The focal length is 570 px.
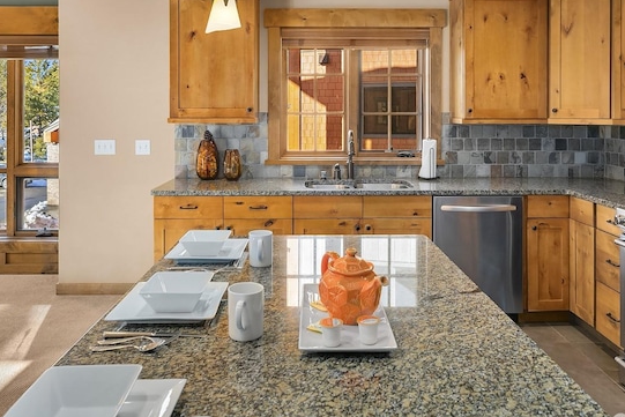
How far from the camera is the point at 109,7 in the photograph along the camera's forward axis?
432cm

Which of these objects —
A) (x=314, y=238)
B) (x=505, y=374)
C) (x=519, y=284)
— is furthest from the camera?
(x=519, y=284)

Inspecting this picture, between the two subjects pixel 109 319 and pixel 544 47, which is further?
pixel 544 47

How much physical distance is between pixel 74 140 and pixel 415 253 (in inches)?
130

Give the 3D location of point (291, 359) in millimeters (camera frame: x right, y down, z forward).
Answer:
(-42, 306, 1154)

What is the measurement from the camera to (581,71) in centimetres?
376

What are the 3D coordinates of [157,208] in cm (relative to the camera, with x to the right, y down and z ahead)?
(-101, 0, 373)

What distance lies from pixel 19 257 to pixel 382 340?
4759 mm

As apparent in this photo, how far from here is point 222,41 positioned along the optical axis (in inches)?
155

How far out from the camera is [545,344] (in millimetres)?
3402

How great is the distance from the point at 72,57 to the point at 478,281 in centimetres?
342

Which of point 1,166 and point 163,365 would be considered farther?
point 1,166

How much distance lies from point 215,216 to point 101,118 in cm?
142

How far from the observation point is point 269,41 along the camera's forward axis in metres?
4.28

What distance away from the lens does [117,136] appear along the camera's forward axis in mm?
4415

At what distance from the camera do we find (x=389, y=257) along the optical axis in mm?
2015

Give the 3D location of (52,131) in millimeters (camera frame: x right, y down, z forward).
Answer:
(-2353, -703, 5189)

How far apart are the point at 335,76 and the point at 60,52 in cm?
211

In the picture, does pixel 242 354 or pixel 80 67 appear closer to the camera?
pixel 242 354

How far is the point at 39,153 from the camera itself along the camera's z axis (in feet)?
17.2

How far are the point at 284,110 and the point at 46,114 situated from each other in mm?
2371

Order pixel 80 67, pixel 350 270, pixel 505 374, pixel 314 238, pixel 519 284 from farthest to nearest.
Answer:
pixel 80 67 > pixel 519 284 > pixel 314 238 > pixel 350 270 > pixel 505 374

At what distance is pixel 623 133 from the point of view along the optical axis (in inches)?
158
